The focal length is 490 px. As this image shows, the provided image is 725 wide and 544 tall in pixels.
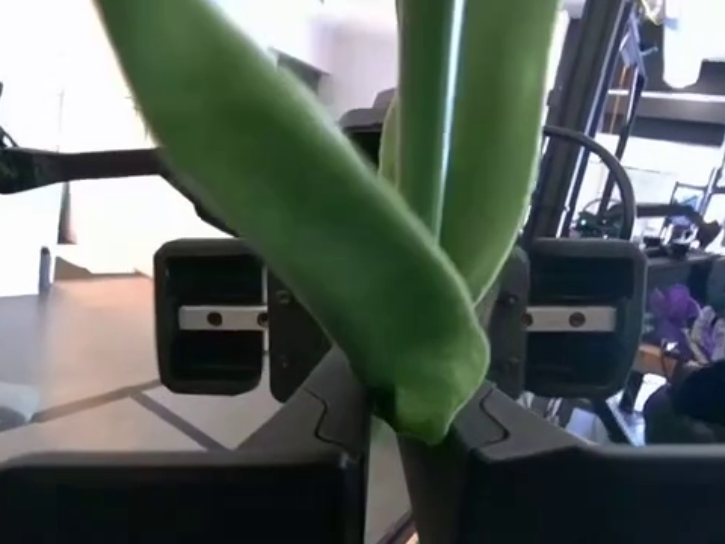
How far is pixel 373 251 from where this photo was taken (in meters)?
0.07

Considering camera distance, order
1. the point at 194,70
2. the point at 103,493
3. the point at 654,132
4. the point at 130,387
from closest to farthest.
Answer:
1. the point at 103,493
2. the point at 194,70
3. the point at 130,387
4. the point at 654,132

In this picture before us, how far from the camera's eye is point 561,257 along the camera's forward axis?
19.2 centimetres

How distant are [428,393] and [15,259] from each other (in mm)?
3868

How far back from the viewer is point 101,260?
12.312 ft

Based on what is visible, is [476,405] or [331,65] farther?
[331,65]

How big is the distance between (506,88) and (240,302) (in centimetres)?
14.7

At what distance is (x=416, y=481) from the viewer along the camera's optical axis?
0.08m

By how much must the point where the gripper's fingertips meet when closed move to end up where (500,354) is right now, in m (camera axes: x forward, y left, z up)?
(0.069, -0.043, -0.012)

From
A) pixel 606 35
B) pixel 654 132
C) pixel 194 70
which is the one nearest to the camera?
pixel 194 70

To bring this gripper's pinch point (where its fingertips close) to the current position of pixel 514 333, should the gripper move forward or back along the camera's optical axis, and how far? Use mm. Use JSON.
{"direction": "forward", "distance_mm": 69}

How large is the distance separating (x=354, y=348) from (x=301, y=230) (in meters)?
0.02

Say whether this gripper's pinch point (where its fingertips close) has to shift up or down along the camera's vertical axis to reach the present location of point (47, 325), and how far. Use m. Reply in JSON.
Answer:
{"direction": "down", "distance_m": 0.299}

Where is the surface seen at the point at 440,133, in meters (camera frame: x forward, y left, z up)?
(0.070, -0.011, 0.020)

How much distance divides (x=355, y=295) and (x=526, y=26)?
0.05 m

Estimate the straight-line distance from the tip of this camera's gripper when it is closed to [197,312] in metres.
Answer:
0.11

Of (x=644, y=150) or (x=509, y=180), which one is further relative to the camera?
(x=644, y=150)

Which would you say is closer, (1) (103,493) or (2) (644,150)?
(1) (103,493)

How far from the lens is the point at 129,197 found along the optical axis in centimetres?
367.5

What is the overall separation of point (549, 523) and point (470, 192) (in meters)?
0.05

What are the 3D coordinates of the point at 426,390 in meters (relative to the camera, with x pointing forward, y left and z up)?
(0.075, -0.010, -0.018)

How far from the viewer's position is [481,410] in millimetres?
68

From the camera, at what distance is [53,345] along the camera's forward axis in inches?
101.39

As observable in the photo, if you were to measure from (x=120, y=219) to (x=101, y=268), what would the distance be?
0.42 metres

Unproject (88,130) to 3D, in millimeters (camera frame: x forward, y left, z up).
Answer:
(3111, 1798, 926)

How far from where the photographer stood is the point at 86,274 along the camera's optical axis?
146.29 inches

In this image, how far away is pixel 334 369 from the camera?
0.266ft
